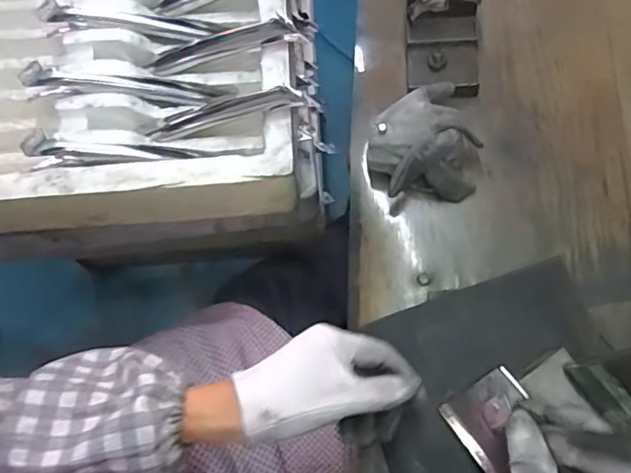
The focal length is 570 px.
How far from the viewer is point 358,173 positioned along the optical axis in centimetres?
49.9

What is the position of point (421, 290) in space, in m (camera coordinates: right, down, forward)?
(0.086, 0.043, 0.461)

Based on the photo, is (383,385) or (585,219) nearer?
(383,385)

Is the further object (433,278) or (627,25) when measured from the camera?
(627,25)

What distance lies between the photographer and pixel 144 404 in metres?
0.347

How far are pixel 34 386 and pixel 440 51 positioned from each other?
41.1 centimetres

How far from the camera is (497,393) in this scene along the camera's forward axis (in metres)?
0.390

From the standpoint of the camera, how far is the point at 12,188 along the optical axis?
468 millimetres

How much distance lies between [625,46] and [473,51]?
0.474 ft

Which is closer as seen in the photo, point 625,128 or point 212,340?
point 625,128

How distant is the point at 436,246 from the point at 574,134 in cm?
15.8

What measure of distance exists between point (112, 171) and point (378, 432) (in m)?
0.292

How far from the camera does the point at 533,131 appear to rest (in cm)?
49.1

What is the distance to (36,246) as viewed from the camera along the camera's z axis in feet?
2.121

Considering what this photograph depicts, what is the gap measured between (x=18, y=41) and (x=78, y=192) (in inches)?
8.23

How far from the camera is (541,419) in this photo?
0.348 m

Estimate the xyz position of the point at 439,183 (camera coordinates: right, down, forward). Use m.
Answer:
(0.102, -0.044, 0.464)

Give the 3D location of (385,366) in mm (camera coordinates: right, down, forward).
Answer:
(47, 86, 385)

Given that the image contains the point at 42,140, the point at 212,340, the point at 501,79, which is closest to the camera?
the point at 42,140

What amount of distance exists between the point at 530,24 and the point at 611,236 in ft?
0.709

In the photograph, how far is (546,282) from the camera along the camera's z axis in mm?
446

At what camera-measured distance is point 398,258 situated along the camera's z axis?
0.471m

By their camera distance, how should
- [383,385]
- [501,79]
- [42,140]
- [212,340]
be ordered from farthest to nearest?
[212,340]
[501,79]
[42,140]
[383,385]
